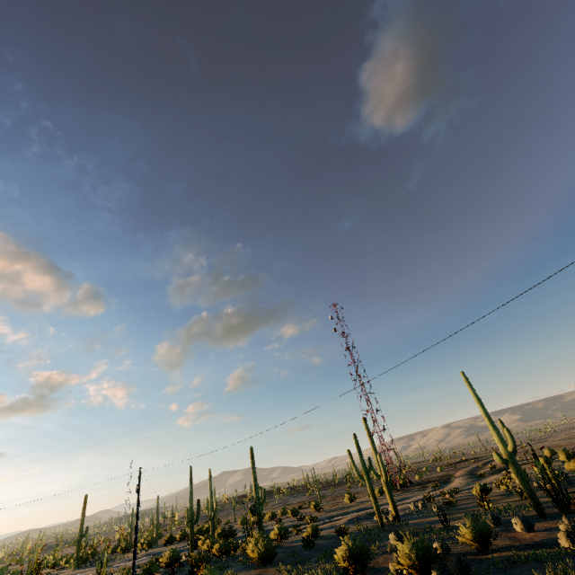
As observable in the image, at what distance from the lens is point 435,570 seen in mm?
13352

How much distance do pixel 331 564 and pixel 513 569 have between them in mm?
11200

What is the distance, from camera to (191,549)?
105ft

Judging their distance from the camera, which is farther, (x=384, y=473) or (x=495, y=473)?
(x=495, y=473)

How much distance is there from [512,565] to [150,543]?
224 ft

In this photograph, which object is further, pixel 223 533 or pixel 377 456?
pixel 223 533

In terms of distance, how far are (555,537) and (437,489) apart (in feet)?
163

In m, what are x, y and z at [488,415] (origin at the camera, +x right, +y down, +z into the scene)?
(16.47, 10.50, 23.58)

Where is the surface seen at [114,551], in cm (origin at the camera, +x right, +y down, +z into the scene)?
(-3829, 5838, 6366)

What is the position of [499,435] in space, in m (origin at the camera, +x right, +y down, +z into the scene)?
(16.78, 11.67, 22.70)

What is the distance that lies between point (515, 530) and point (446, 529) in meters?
5.42

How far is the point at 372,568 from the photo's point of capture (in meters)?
17.2

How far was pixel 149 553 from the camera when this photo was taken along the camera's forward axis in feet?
152

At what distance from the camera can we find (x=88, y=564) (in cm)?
5000

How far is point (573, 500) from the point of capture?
23.0 metres

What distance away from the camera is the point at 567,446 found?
79.8 meters

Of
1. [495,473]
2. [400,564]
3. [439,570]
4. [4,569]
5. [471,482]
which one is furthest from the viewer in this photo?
[4,569]

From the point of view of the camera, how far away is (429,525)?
2352 centimetres

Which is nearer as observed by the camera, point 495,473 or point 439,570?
point 439,570

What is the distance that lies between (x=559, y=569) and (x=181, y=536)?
66.3 m

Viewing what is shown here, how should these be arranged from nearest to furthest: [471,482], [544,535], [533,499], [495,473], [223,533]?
[544,535]
[533,499]
[223,533]
[471,482]
[495,473]

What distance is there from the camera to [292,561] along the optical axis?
21.9 meters

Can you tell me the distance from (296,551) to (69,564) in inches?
2000
